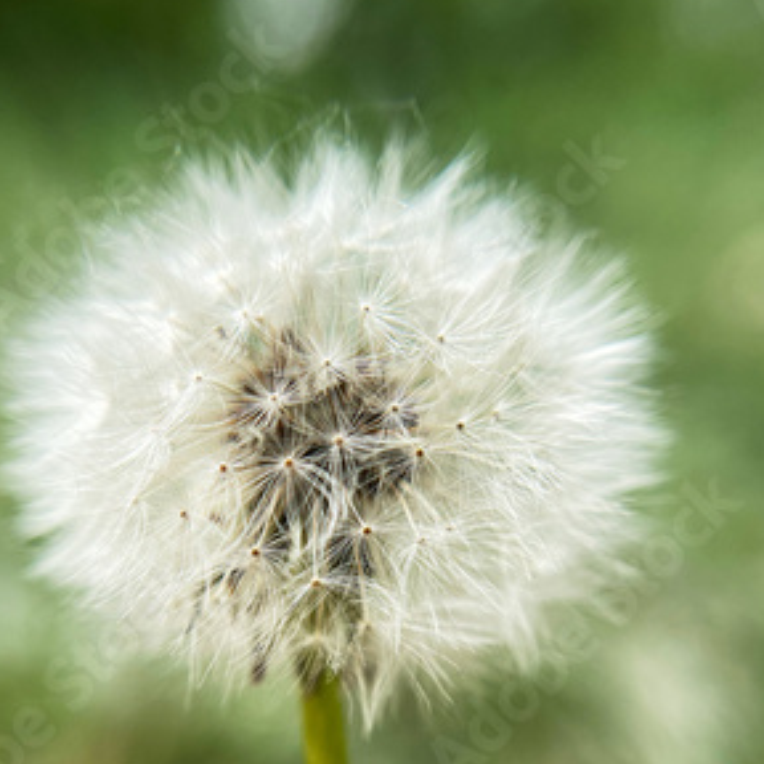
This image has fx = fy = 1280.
What's the actual width across the dandelion seed seen at column 335, row 420? (in inches) -> 1.7 in.
Estimate the distance between the camera and the dandelion seed seen at column 335, row 420. (in inches) -> 3.3 in.
